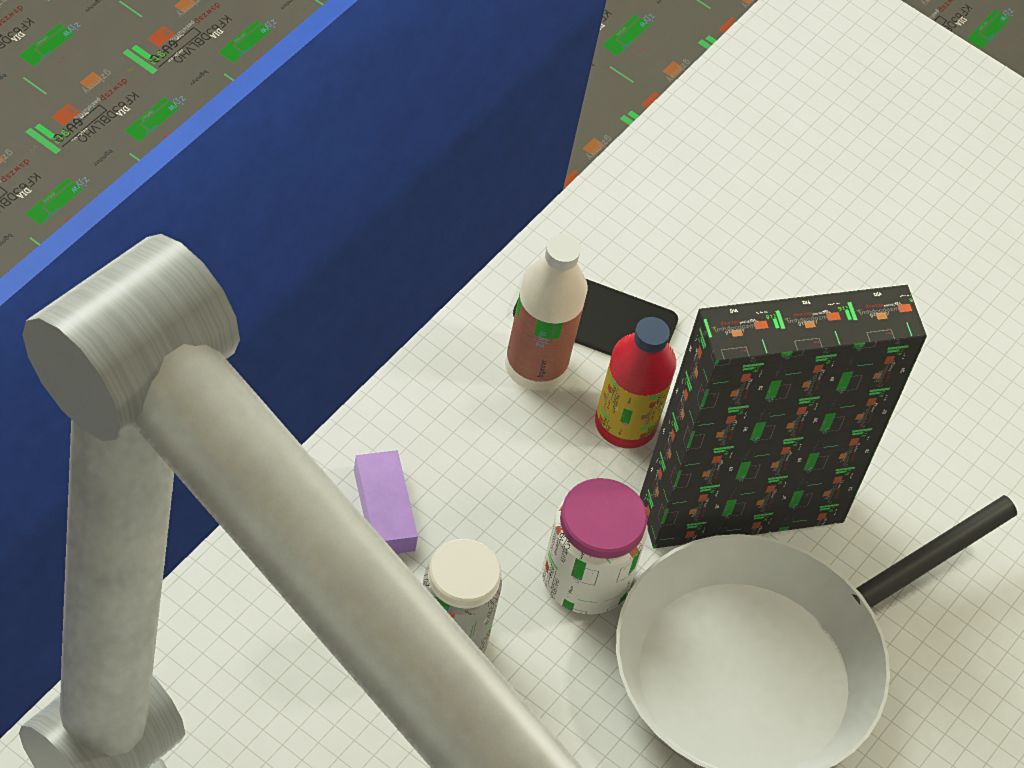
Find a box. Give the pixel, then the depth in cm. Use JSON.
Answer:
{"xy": [779, 413], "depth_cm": 221.1}

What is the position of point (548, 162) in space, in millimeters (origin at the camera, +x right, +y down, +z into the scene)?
(46, -277, 3285)

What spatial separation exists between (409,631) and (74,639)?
420mm

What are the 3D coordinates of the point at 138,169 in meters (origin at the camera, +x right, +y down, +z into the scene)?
(-0.335, -0.192, 2.358)

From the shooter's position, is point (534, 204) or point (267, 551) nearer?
point (267, 551)

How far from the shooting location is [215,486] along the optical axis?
1.528 metres

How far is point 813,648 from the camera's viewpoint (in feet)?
7.618

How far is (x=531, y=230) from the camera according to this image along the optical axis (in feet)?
8.360

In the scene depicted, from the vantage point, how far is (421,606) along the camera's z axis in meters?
1.527

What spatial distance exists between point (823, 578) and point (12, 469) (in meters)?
0.768

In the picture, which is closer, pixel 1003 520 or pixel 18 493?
pixel 1003 520

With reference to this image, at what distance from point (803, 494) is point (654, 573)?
0.155 m

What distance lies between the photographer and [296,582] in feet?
4.998

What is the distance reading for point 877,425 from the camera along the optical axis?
2266mm

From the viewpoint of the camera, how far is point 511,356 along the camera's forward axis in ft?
7.965

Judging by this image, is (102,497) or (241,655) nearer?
(102,497)

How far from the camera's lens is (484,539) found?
234.7 cm

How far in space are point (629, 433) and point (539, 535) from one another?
13.0 centimetres

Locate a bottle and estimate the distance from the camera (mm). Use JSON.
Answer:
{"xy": [547, 317], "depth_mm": 2348}
